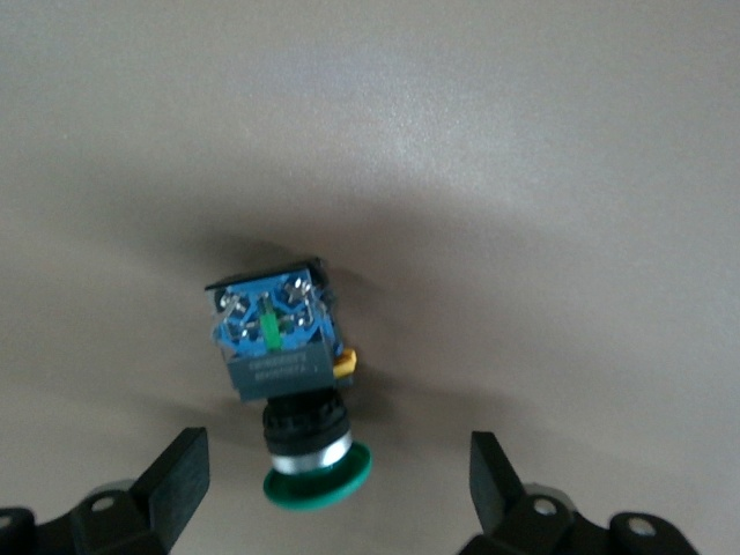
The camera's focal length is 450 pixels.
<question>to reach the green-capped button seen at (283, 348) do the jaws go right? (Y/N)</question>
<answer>N</answer>
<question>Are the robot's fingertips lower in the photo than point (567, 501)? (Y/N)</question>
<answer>N</answer>
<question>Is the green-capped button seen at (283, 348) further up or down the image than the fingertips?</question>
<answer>up</answer>
